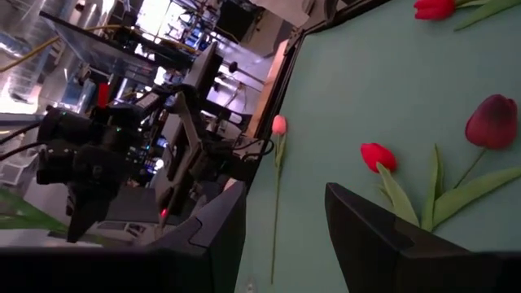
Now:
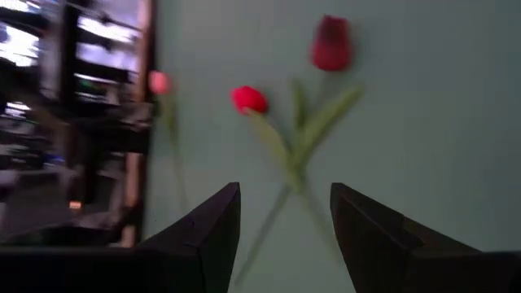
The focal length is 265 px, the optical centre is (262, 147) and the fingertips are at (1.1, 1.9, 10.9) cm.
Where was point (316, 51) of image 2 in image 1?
[477, 126]
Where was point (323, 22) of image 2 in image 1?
[492, 101]
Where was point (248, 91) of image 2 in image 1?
[382, 149]
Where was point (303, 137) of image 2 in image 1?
[438, 207]
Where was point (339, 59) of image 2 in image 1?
[502, 137]
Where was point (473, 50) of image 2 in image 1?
out of view
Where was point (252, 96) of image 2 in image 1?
[384, 154]
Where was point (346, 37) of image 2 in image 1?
[515, 118]
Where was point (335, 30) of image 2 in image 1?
[505, 110]
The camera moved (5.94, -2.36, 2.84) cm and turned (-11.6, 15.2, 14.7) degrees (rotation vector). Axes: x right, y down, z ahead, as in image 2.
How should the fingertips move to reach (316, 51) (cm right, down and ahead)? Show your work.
Same point in image 1: (477, 126)
Lens distortion: small
Corrected for the turn = (477, 126) rotated by (11.6, -15.2, -14.7) degrees = (370, 37)
Shift in x = 370 - 316 = 54 px
Pixels from centre = 370 - 262 = 108 px
Depth = (focal length * move right - pixels from centre * move ahead) / shift = (265 * 5.94 - 108 * 2.84) / 54 = (1574.1 - 306.72) / 54 = 1267.38 / 54 = 23.5 cm
Right of the camera = (x - centre x) * depth / focal length = (316 - 262) * 23.5 / 265 = 4.8 cm
Down from the camera = (y - centre y) * depth / focal length = (51 - 147) * 23.5 / 265 = -8.5 cm
From the fingertips = (right, down, depth) - fingertips = (4.8, -8.5, 23.5) - (1.1, 1.9, 10.9) = (3.7, -10.4, 12.6) cm
Between the fingers? no
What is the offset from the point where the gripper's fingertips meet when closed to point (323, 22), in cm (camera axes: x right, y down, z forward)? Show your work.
Same point in image 1: (492, 101)
Lens distortion: small
Corrected for the turn = (492, 101) rotated by (11.6, -15.2, -14.7) degrees = (379, 11)
Shift in x = 379 - 323 = 56 px
Pixels from centre = 379 - 262 = 117 px
Depth = (focal length * move right - pixels from centre * move ahead) / shift = (265 * 5.94 - 117 * 2.84) / 56 = (1574.1 - 332.28) / 56 = 1241.82 / 56 = 22.2 cm
Right of the camera = (x - centre x) * depth / focal length = (323 - 262) * 22.2 / 265 = 5.1 cm
Down from the camera = (y - centre y) * depth / focal length = (22 - 147) * 22.2 / 265 = -10.5 cm
From the fingertips = (right, down, depth) - fingertips = (5.1, -10.5, 22.2) - (1.1, 1.9, 10.9) = (4.0, -12.4, 11.3) cm
Between the fingers? no
